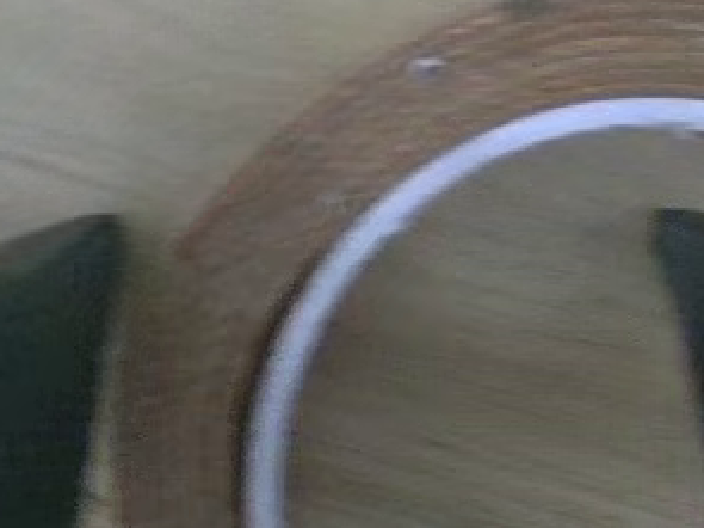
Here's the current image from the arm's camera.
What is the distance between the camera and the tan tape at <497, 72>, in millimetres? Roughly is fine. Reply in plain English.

I'd estimate 98 millimeters.

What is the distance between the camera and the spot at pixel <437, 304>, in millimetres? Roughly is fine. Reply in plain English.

It's about 104 millimeters away.

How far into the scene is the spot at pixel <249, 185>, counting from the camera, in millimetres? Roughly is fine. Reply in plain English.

99 millimeters.

